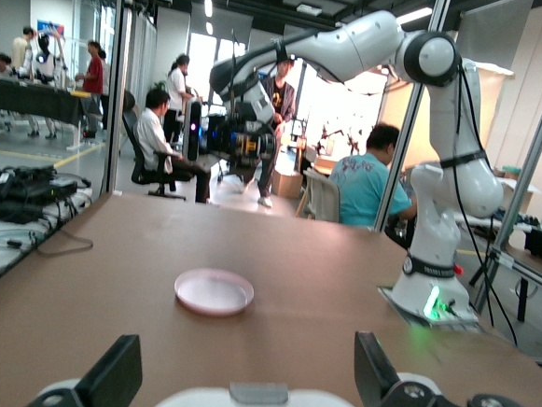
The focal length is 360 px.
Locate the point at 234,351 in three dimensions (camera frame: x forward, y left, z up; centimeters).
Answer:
(67.5, 6.8, -27.7)

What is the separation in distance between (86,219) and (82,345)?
2.042 ft

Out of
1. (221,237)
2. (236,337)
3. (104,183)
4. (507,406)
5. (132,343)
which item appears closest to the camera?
(507,406)

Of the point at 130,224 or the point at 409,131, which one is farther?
the point at 409,131

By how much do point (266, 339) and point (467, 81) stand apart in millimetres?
690

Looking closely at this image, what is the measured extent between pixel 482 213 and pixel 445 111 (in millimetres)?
244

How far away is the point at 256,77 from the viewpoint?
0.772 m

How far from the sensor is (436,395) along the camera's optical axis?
10.2 cm

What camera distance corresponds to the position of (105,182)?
1.418 meters

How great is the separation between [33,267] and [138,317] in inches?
12.12

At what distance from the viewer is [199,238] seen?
117.6 centimetres

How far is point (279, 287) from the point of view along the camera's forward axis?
0.956 metres

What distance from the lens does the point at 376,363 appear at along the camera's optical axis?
4.76 inches

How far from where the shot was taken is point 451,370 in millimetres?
746

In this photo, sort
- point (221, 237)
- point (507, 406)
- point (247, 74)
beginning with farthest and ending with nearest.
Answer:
point (221, 237), point (247, 74), point (507, 406)

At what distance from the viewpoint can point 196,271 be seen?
2.990 feet

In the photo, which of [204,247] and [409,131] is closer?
[204,247]

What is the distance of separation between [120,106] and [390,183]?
3.787 ft

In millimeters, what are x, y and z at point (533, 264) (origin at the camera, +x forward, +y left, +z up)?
(1652, -1213, -283)

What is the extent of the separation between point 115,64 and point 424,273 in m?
1.250

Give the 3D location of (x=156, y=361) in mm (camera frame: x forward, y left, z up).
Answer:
(613, 195, -269)

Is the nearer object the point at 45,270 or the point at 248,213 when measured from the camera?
the point at 45,270

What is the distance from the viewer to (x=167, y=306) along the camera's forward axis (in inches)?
30.38
